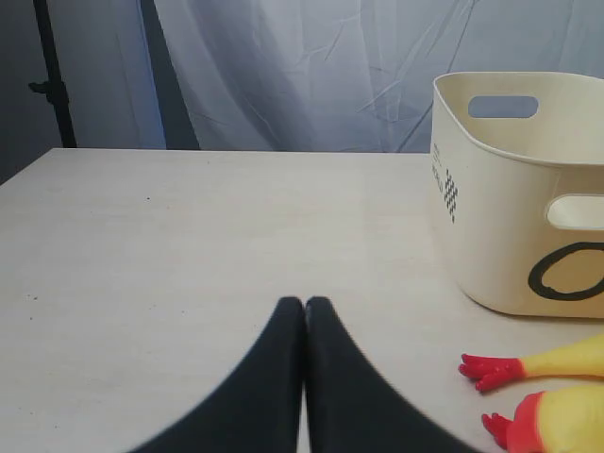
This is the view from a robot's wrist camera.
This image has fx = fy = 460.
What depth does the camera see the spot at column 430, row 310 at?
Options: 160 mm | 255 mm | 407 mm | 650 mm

407 mm

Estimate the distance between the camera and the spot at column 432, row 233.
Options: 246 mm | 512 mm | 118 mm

512 mm

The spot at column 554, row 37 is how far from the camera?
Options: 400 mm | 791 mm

791 mm

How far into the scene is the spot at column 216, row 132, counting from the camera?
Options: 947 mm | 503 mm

947 mm

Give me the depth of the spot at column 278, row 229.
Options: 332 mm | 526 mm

526 mm

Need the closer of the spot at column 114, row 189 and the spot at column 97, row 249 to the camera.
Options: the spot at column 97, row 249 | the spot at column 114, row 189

the spot at column 97, row 249

